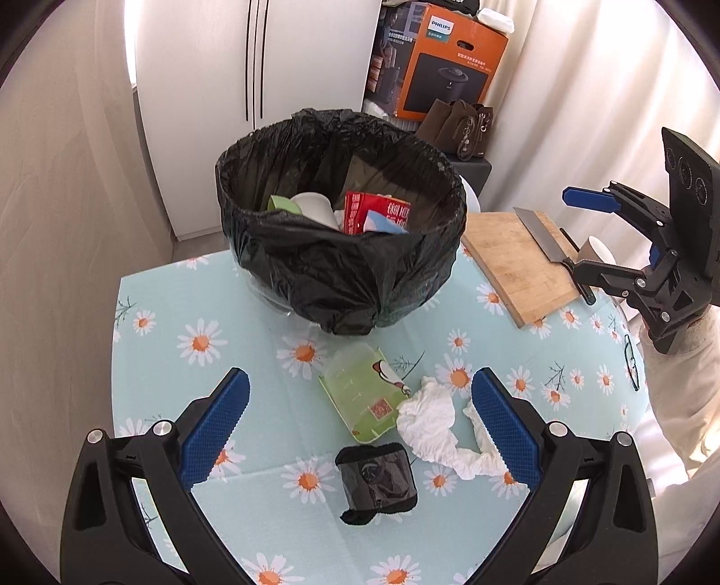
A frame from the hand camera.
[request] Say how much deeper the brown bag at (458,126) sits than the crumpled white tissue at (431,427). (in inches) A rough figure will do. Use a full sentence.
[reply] The depth of the brown bag at (458,126) exceeds that of the crumpled white tissue at (431,427) by 23 inches.
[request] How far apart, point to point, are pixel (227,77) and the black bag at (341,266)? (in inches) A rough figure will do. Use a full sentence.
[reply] The direct distance between pixel (227,77) and the black bag at (341,266) works out to 45 inches.
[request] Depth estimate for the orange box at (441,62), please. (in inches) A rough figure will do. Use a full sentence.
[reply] The orange box at (441,62) appears at a camera distance of 30 inches.
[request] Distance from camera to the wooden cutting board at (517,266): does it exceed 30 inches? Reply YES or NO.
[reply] NO.
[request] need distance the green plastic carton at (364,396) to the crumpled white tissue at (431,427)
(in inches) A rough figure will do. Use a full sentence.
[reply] The crumpled white tissue at (431,427) lies at a distance from the green plastic carton at (364,396) of about 3 inches.
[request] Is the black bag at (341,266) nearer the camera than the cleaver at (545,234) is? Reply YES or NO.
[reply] YES.
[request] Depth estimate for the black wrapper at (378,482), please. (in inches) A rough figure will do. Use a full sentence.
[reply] The distance from the camera to the black wrapper at (378,482) is 8 inches.
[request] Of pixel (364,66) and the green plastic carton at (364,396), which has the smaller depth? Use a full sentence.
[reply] Of the two, pixel (364,66) and the green plastic carton at (364,396), the one nearest the camera is the green plastic carton at (364,396).
